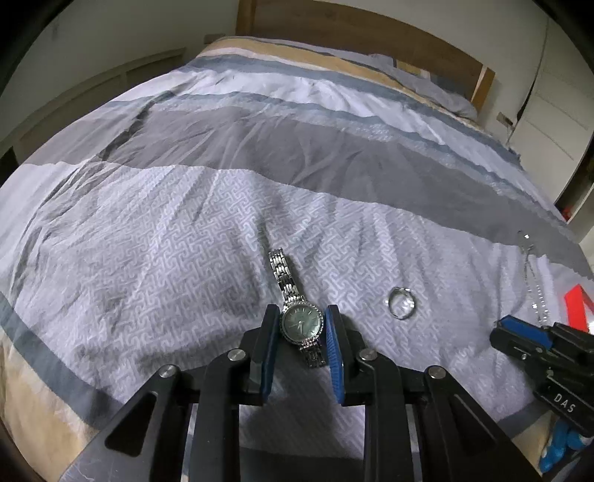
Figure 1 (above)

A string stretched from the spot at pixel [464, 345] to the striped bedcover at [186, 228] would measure 203 mm.
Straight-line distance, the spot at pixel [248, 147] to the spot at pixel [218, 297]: 158 mm.
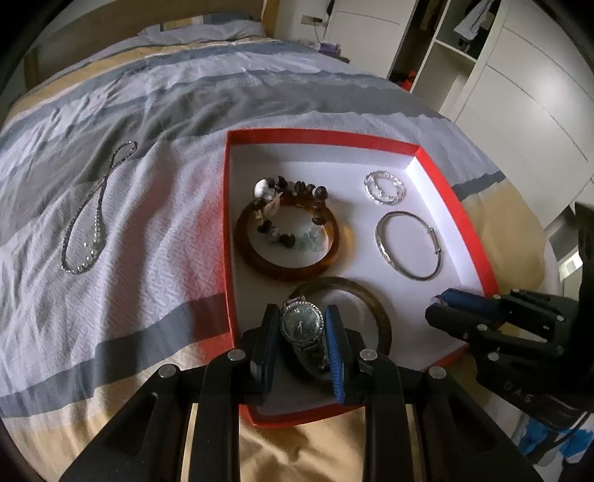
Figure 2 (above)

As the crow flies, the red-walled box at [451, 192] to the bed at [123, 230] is 289 mm.
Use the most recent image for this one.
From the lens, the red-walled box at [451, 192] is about 186 mm away.
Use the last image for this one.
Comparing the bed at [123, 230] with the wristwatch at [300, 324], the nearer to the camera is the wristwatch.
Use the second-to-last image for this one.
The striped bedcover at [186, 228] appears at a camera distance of 137 mm.
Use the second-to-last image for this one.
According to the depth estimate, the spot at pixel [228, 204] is 155 mm from the camera.
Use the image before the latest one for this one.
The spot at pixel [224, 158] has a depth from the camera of 188 mm.
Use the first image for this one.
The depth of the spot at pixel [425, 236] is 170 mm.
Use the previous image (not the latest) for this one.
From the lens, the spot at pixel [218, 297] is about 115 mm away.
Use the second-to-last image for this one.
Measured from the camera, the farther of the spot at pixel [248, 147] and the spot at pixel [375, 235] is the spot at pixel [248, 147].
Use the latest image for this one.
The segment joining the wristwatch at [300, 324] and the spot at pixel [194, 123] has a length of 258 mm.
